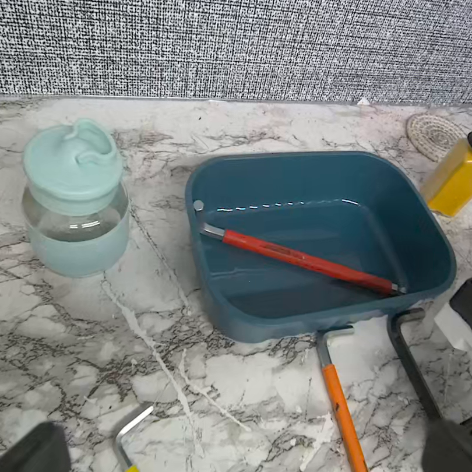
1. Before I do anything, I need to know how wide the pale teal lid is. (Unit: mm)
about 62 mm
